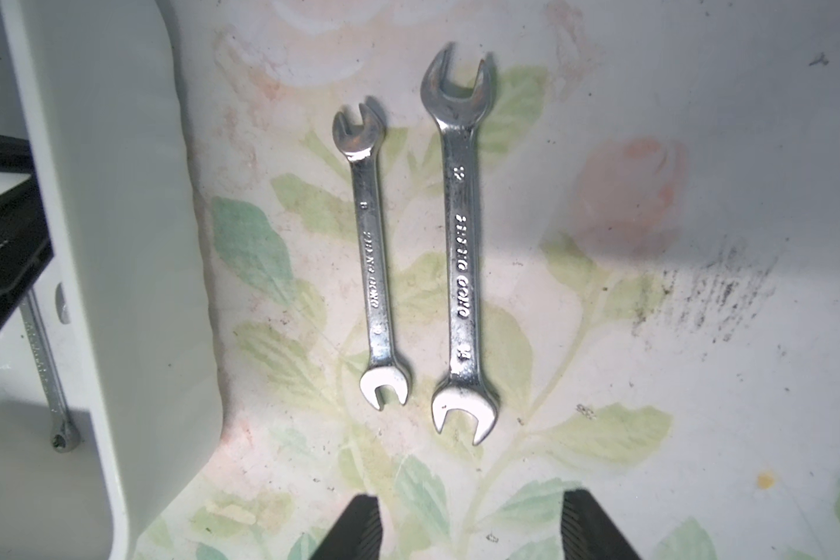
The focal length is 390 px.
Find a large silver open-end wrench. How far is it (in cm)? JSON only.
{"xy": [464, 393], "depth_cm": 17.4}
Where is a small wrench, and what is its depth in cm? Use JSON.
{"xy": [359, 144], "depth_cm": 15.9}
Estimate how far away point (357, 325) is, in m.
0.180
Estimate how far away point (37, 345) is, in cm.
20.2
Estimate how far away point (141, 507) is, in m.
0.139
